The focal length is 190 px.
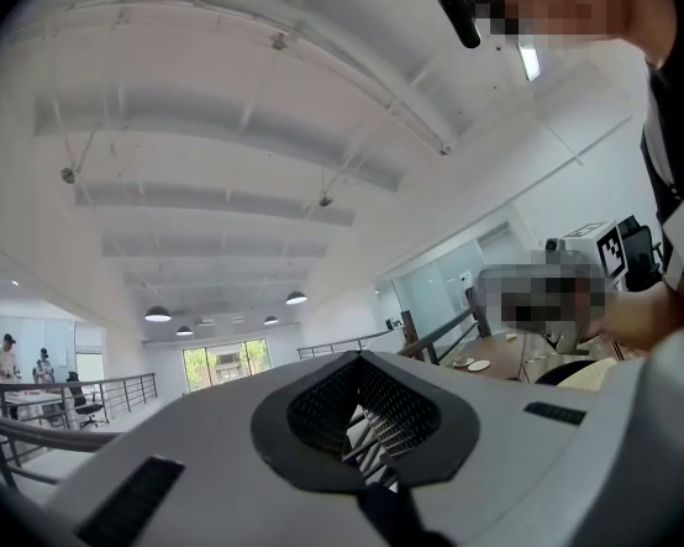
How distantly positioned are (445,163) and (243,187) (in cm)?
347.9

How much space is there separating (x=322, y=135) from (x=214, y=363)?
26.366ft

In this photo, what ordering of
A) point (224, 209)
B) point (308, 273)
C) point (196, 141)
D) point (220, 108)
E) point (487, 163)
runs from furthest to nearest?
point (308, 273), point (224, 209), point (487, 163), point (196, 141), point (220, 108)

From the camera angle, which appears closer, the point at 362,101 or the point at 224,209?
the point at 362,101

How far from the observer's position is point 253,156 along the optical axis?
2.26 metres

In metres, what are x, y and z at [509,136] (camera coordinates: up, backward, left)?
(2.010, -1.713, -2.472)

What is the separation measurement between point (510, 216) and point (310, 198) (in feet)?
13.81

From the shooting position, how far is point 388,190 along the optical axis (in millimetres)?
3431

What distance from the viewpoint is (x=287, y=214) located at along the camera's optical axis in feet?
11.68

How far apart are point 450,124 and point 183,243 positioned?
5.55 meters

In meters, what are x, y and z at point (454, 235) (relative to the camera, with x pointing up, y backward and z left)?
(0.634, -2.798, -1.920)

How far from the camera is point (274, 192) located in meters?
3.06

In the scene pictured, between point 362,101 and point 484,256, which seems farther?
point 484,256

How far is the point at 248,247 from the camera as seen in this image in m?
4.33

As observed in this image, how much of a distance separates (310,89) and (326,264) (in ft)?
14.78

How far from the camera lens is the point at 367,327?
480.5cm

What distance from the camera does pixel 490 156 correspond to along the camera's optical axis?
79.33 inches

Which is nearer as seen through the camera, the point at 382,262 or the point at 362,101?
the point at 362,101

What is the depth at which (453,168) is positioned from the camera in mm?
2526

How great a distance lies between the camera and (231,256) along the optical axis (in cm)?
410.8

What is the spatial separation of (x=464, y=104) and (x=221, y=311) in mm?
8167

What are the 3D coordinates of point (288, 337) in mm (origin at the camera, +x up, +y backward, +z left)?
(-2554, -7158, 2131)

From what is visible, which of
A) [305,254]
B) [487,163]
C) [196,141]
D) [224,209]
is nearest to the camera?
[196,141]
